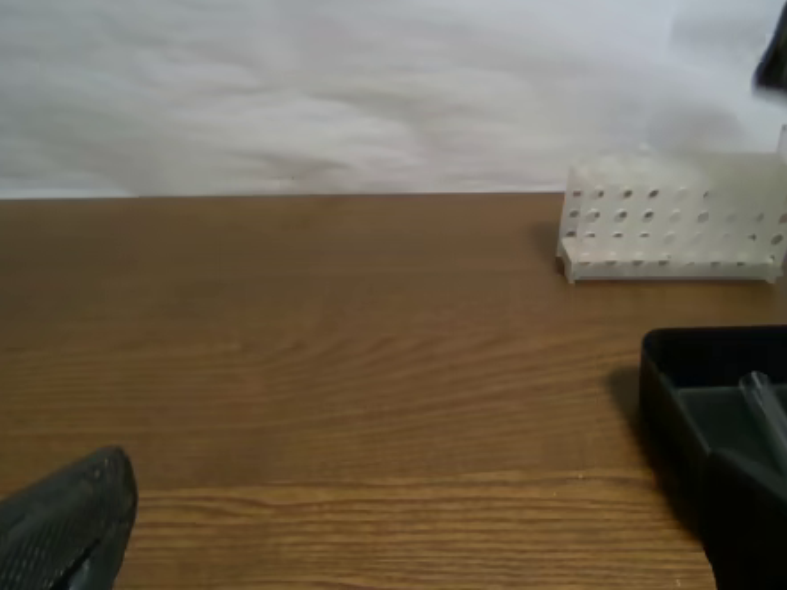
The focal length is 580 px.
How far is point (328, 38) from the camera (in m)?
0.557
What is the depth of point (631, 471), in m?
0.315
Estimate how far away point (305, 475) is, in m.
0.312
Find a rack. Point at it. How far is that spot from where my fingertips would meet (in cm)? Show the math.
Where the fingertips would meet: pixel (413, 483), depth: about 9.7 cm
Rack: pixel (677, 216), depth: about 45.7 cm
Ahead = object depth - fingertip depth = 45.7 - 9.7 = 36.0 cm
Right of the fingertips: about 21.0 cm
Down from the fingertips: about -7.9 cm
Distance = sqrt(ahead^2 + right^2 + down^2) = sqrt(36.0^2 + 21.0^2 + (-7.9)^2) = 42.4 cm
